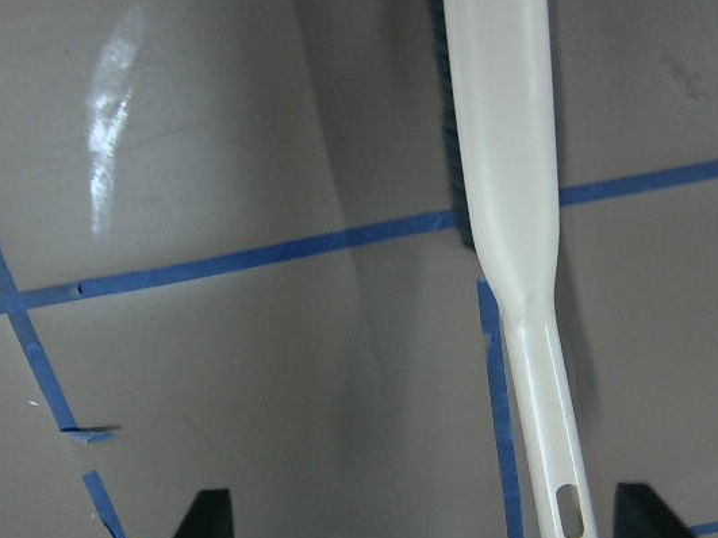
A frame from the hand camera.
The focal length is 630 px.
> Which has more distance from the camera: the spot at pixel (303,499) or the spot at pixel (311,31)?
The spot at pixel (303,499).
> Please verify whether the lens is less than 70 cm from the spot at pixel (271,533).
Yes.
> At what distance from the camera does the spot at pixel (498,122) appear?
Approx. 24.5 cm.
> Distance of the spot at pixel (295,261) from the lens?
Approx. 32.0 cm.
